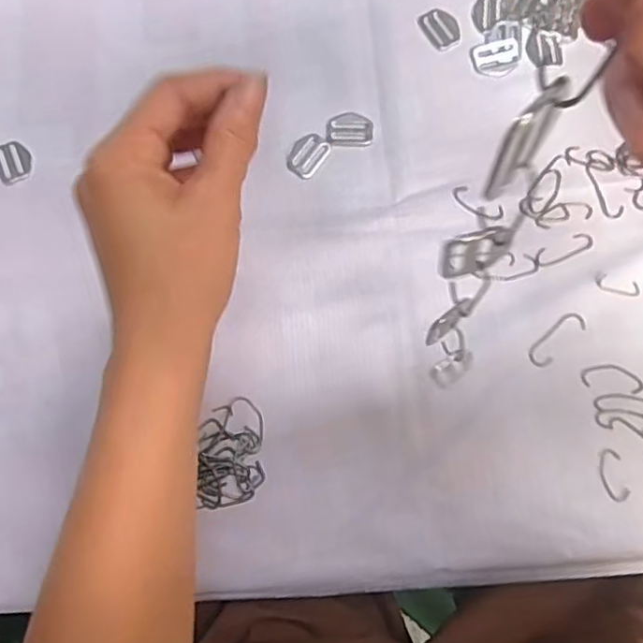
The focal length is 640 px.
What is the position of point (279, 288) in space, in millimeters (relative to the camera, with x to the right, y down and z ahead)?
(-28, -21, 430)

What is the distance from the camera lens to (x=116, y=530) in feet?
0.75

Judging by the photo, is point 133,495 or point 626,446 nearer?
point 133,495

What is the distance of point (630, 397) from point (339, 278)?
0.669ft

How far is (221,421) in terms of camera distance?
40.7 centimetres

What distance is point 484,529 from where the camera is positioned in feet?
1.28

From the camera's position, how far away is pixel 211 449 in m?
0.40

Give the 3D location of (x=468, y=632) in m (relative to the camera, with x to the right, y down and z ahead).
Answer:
(0.114, 0.241, 0.484)

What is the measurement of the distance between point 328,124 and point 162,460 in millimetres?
304

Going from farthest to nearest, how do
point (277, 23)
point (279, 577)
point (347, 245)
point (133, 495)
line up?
point (277, 23)
point (347, 245)
point (279, 577)
point (133, 495)

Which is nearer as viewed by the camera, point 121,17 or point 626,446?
point 626,446

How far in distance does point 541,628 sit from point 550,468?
18.0 centimetres

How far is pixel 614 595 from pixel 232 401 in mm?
392

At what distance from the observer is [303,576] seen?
1.269 ft

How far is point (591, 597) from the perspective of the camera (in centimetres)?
53.7

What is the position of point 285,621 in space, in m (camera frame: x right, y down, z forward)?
(-0.026, 0.215, 0.447)

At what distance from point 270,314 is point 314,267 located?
4.5 centimetres

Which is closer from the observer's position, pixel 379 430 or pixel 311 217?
pixel 379 430

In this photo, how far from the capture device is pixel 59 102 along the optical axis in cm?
47.0

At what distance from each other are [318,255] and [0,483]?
25.4 centimetres

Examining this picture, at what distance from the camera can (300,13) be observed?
1.602ft

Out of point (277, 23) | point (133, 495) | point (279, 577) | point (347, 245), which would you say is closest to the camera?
point (133, 495)

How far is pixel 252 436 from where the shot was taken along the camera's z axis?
40.4 cm
